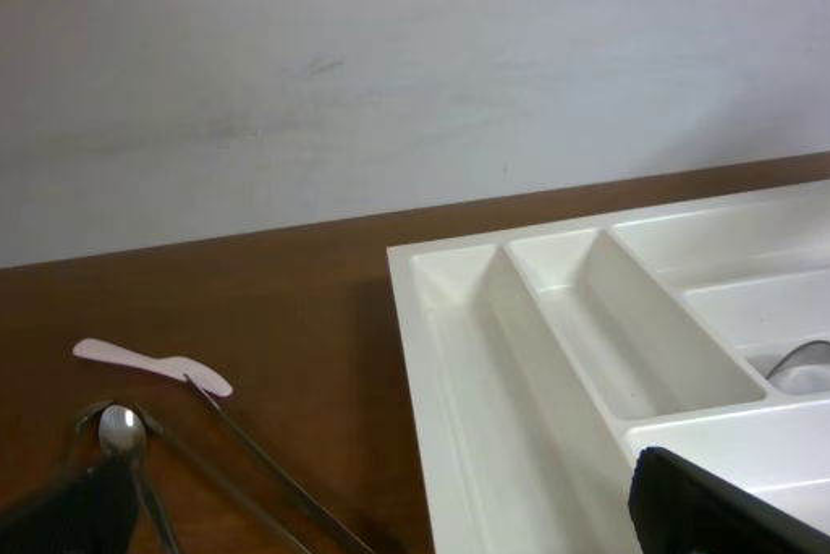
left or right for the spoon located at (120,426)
Left.
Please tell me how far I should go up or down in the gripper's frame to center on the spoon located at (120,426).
15.8 cm down.
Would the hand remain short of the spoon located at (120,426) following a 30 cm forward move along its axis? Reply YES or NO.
NO.
